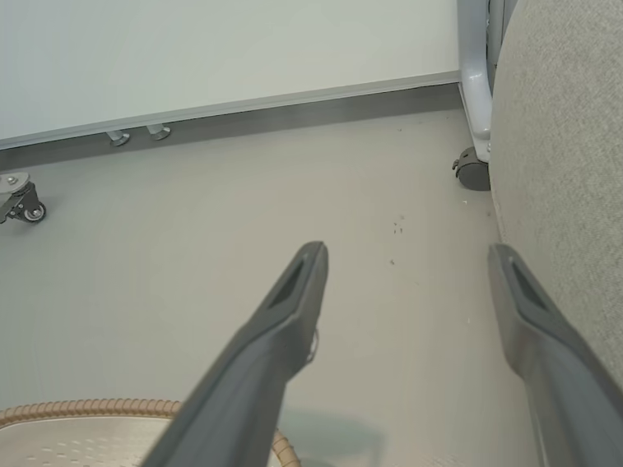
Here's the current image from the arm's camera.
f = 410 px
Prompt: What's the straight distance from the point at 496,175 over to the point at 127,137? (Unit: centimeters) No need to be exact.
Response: 82 cm.

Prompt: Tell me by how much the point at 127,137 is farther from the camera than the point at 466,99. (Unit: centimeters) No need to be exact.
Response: 34 cm.

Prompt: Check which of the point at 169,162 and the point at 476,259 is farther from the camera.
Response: The point at 169,162.

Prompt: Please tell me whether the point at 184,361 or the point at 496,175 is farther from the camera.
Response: The point at 184,361.

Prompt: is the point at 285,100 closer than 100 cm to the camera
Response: Yes.

